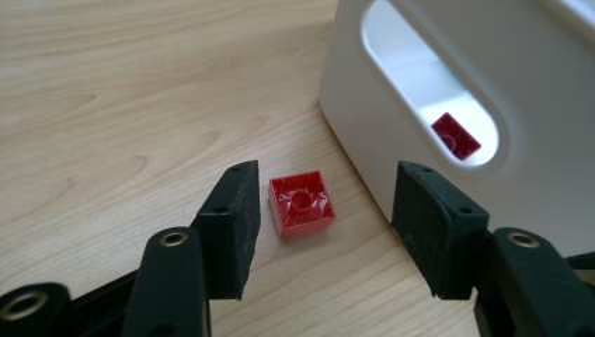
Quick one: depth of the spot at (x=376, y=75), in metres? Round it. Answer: 0.15 metres.
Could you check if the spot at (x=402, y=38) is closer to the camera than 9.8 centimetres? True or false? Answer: False.
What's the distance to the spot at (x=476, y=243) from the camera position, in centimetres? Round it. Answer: 7 centimetres.
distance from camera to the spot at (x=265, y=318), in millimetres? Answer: 164 millimetres.
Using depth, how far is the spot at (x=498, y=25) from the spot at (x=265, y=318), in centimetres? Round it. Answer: 16 centimetres.
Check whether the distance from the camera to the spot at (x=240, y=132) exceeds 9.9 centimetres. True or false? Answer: True.
